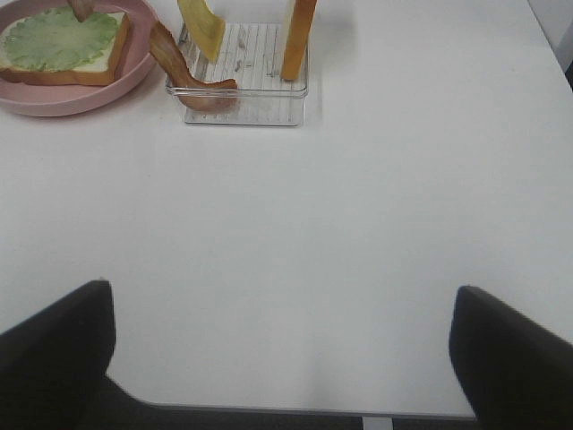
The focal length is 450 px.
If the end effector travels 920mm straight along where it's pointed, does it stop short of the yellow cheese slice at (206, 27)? Nope
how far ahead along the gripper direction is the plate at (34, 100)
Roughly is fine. 37cm
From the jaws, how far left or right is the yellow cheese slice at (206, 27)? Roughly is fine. 8cm left
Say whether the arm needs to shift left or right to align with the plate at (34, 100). Left
